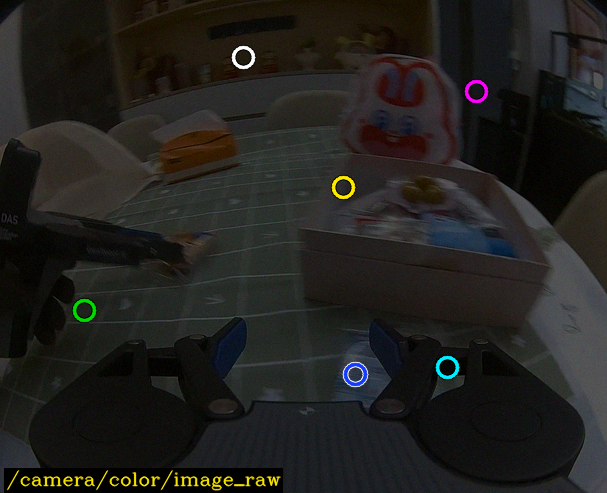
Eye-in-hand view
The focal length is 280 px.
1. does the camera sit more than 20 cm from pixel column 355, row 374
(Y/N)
N
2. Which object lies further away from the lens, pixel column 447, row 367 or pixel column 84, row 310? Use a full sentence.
Given pixel column 447, row 367 and pixel column 84, row 310, the farther one from the lens is pixel column 84, row 310.
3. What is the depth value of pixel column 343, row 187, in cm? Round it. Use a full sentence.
The estimated depth of pixel column 343, row 187 from the camera is 34 cm.
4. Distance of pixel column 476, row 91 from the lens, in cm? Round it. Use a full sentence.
The distance between the camera and pixel column 476, row 91 comes out to 206 cm.
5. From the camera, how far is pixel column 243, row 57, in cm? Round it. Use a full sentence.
From the look of it, pixel column 243, row 57 is 125 cm from the camera.
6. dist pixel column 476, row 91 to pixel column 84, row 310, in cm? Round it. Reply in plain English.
Straight-line distance, pixel column 476, row 91 to pixel column 84, row 310: 313 cm.
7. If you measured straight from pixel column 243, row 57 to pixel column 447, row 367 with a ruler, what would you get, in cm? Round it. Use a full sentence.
The vector from pixel column 243, row 57 to pixel column 447, row 367 has a length of 168 cm.
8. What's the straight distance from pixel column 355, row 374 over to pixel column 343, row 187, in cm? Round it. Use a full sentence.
From pixel column 355, row 374 to pixel column 343, row 187 it is 24 cm.
